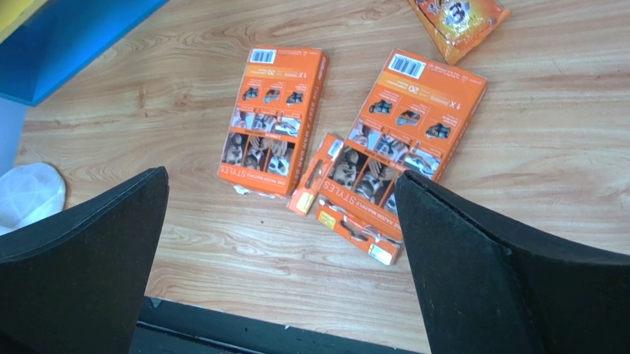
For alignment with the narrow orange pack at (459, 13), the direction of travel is right.
